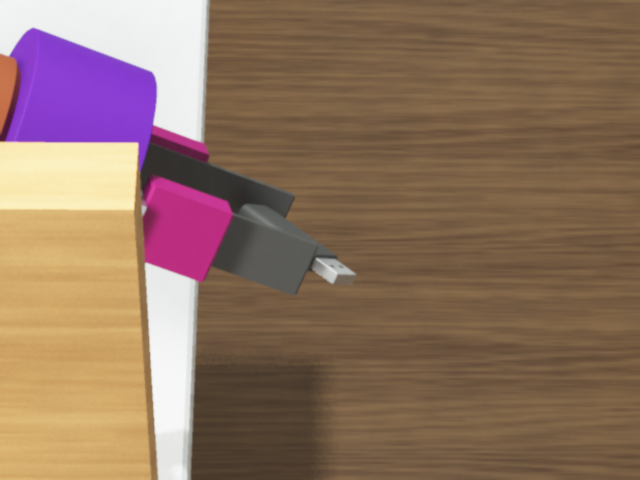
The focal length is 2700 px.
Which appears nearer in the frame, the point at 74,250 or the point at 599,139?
the point at 74,250

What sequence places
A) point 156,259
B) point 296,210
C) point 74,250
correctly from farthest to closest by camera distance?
1. point 296,210
2. point 156,259
3. point 74,250

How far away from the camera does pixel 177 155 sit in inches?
40.11

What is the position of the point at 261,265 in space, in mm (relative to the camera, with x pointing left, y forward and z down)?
(21, 984, 9)

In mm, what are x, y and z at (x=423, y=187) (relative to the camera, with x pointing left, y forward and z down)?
(-88, 2291, -45)

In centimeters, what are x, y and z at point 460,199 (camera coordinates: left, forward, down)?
(-11.9, 228.2, -3.4)

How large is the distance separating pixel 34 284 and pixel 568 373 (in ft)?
5.205

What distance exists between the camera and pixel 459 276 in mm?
2221

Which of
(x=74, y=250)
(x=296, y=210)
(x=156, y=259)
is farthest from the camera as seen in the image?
(x=296, y=210)

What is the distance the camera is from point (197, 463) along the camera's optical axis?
2.084 meters

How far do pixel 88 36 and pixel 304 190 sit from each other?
1065mm

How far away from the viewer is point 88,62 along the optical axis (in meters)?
0.963

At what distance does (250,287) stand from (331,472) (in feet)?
0.668

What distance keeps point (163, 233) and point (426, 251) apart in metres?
1.287

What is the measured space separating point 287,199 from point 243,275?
0.193 feet

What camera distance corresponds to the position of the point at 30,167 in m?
0.579

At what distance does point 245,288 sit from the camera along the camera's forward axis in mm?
2210

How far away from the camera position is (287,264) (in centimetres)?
98.5

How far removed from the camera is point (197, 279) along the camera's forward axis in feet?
3.180

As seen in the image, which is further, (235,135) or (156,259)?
(235,135)

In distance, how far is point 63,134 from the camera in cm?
94.3

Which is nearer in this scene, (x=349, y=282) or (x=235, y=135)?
(x=349, y=282)

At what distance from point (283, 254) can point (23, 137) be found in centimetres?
10.9
